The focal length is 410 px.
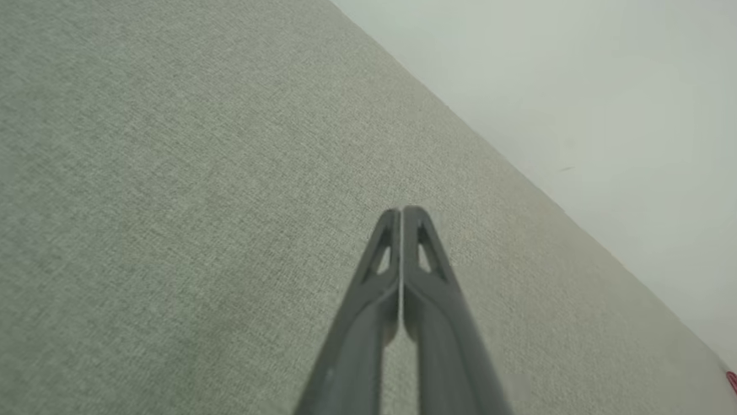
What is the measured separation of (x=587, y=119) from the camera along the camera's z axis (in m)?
0.590

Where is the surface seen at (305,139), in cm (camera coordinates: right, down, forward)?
(-3.7, -4.1, 25.1)

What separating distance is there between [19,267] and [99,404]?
52 mm

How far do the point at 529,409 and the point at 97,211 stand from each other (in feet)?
0.784

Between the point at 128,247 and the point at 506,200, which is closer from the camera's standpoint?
the point at 128,247

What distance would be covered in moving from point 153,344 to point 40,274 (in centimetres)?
4.3

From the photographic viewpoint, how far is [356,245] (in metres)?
0.224

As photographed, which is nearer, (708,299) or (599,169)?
(599,169)

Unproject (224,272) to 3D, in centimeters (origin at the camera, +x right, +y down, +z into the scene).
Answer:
(-6.0, 2.8, 17.6)

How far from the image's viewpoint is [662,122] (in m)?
0.565

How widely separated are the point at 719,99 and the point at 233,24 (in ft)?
2.097

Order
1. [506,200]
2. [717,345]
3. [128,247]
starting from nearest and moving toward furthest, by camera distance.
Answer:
[128,247], [506,200], [717,345]

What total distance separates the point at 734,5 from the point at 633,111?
0.561ft

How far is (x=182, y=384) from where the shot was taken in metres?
0.146

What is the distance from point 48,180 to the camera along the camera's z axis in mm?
156

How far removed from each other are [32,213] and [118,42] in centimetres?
11.3

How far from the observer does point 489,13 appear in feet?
1.788

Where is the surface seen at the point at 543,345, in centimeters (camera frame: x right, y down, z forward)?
(12.0, 9.4, 26.9)

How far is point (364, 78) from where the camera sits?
0.350 meters

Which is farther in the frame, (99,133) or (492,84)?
(492,84)

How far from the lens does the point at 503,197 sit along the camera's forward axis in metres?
0.370

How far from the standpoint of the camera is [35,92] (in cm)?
17.4

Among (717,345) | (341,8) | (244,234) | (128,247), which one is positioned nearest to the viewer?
(128,247)
